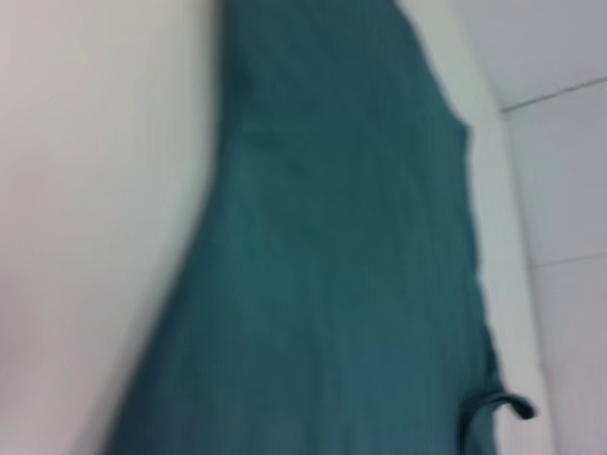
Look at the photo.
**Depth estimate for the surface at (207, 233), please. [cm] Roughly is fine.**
28 cm

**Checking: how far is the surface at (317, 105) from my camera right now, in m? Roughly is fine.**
0.43 m

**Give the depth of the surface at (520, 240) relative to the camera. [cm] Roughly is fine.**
107 cm

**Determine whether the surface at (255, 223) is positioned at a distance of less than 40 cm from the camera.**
yes

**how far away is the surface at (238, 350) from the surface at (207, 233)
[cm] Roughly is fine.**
6 cm

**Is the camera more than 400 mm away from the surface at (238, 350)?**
no

